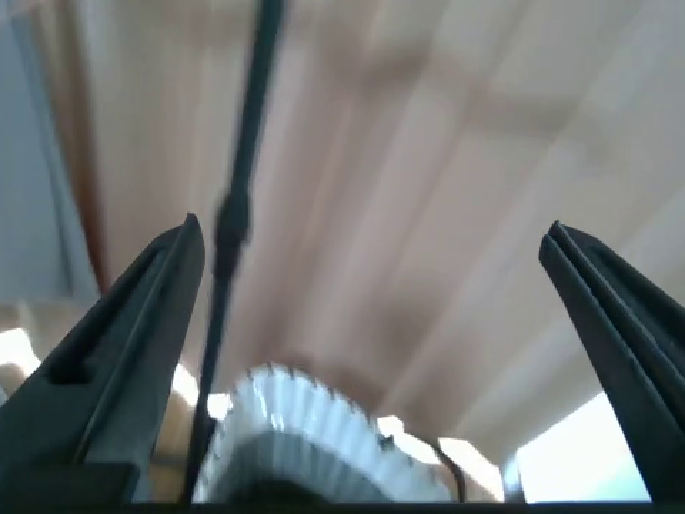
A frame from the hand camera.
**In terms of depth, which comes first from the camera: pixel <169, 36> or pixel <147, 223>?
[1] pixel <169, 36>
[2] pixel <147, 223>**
[1] pixel <169, 36>

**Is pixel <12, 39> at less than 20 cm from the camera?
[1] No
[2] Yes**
[1] No

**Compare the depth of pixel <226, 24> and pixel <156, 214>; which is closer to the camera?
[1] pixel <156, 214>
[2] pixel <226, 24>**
[2] pixel <226, 24>

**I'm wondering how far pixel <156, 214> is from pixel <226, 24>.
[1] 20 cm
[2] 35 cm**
[2] 35 cm

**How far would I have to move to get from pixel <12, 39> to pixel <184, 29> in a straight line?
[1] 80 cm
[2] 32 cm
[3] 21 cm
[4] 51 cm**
[3] 21 cm

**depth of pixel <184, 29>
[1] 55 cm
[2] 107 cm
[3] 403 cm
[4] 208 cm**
[1] 55 cm

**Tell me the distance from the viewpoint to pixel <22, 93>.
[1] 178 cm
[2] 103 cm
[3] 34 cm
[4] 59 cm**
[4] 59 cm

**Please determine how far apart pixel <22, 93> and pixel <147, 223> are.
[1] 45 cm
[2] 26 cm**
[2] 26 cm

